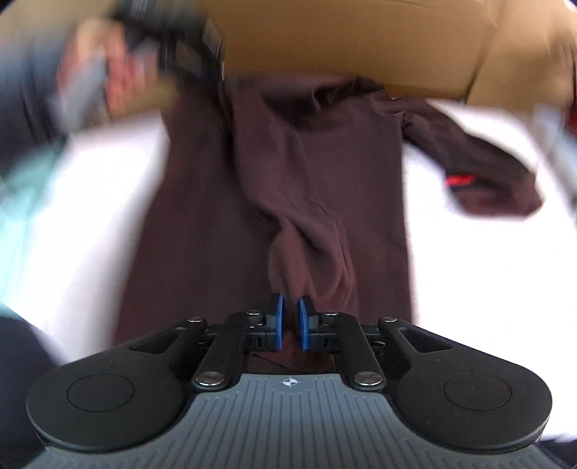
(1) Estimate the distance that separates point 321,15 and point 146,131. Give it in centimetres. Reply in plain English.
Solution: They're about 35.1 cm apart.
(2) How far is point 321,15 from me, looking through this camera (centimetres)? Reply in plain English.
Solution: I'd estimate 28.6 cm.
(3) Seen from the camera, which is farther off, point 82,190 or point 357,366? Reply in plain English.
Solution: It would be point 82,190.
(4) What is the distance between the camera and point 402,52 (centimetres)? Reply in plain English.
Solution: I'd estimate 33.1 cm.
(5) Estimate the distance that separates point 402,52 and point 417,419. Give it in centimetres. Reply in plain English.
Solution: Close to 48.8 cm.
